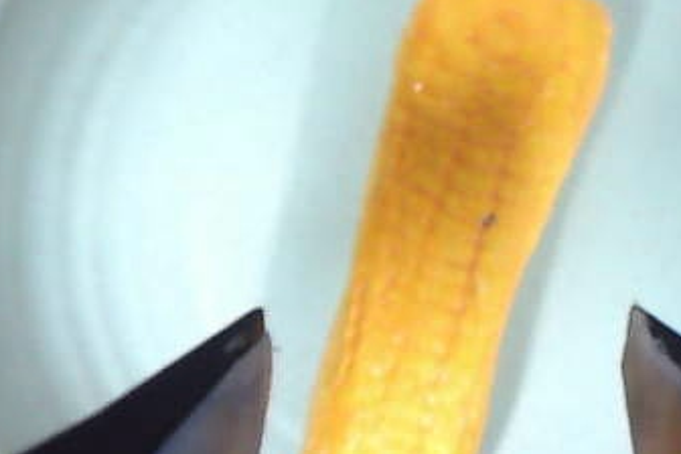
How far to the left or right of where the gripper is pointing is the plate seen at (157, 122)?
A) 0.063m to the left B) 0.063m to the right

A

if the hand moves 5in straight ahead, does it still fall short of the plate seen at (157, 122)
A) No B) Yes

A

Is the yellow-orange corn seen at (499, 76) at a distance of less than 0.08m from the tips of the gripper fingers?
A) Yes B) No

A

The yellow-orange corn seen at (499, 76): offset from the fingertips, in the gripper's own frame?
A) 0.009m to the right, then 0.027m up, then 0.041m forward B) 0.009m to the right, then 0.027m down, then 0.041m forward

A

